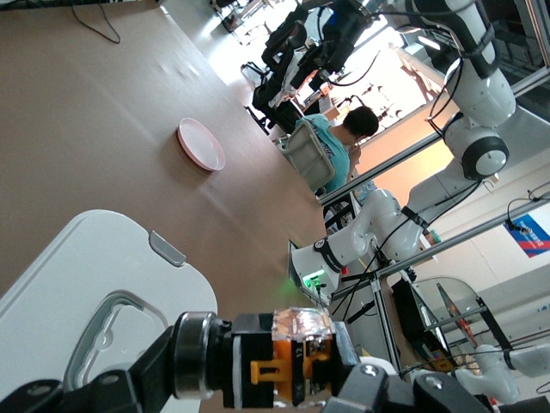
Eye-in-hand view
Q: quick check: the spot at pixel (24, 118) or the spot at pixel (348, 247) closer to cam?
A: Looks like the spot at pixel (24, 118).
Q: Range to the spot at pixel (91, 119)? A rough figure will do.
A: It's 71 cm away.
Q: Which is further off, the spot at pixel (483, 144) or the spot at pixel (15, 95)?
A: The spot at pixel (483, 144) is deeper.
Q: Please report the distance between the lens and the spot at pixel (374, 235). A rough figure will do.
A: The spot at pixel (374, 235) sits about 111 cm away.
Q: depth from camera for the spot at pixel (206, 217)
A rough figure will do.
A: Maybe 88 cm.
